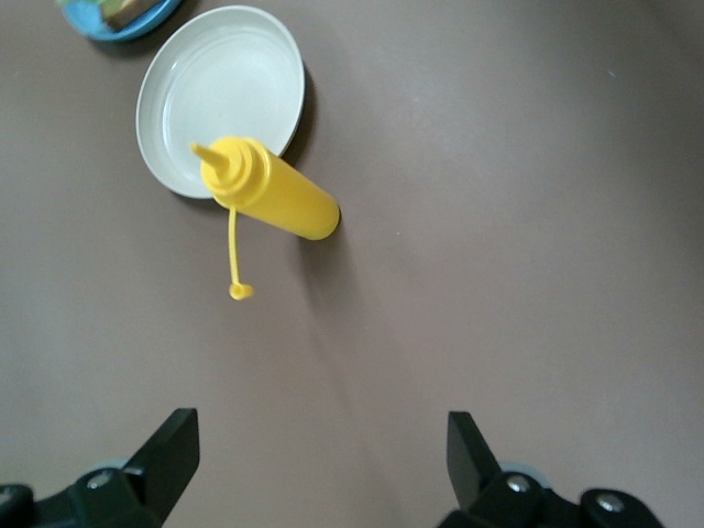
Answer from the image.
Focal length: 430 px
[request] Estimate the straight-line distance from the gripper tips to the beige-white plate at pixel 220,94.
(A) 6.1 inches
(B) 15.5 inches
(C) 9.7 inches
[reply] (B) 15.5 inches
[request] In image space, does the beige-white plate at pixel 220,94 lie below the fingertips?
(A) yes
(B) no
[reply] (B) no
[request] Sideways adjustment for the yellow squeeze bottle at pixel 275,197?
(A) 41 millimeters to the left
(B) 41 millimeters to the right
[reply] (A) 41 millimeters to the left
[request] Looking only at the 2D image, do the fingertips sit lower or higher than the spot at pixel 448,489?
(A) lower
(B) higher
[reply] (B) higher
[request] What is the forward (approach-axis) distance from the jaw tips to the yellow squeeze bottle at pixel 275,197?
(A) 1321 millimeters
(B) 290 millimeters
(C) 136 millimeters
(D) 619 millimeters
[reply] (C) 136 millimeters
